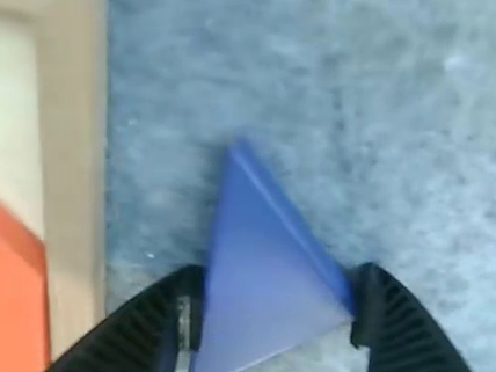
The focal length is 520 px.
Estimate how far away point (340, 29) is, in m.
0.091
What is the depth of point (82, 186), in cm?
10.1
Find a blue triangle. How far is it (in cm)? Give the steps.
Location: (253, 242)
Endpoints: (208, 263), (349, 284)
Size in pixels = sqrt((349 - 208)^2 + (284 - 263)^2) = 143 px
Actual size ≈ 3.0 cm
Distance from the camera = focal length * actual size / size in pixels = 520 * 3.0 / 143 = 10.9 cm
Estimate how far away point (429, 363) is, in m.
0.089
